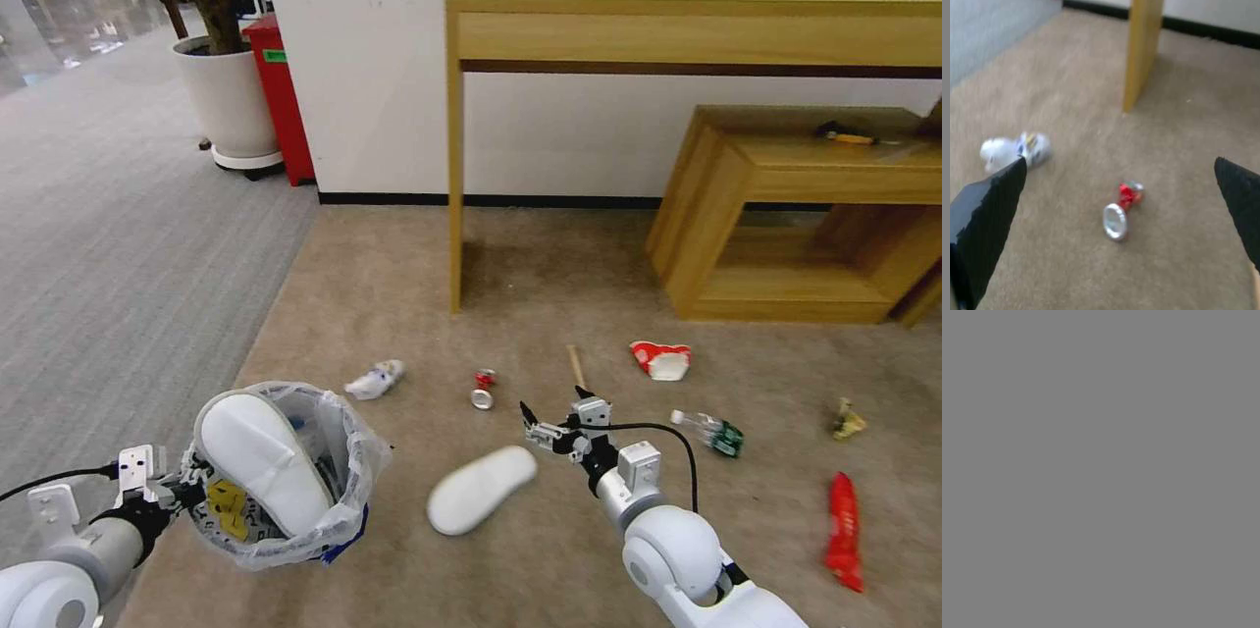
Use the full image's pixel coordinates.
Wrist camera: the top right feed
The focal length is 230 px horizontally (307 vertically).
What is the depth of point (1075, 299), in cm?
37.3
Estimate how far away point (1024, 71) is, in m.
0.821
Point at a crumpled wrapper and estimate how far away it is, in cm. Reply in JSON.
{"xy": [1012, 148], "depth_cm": 50.4}
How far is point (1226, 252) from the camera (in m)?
0.428
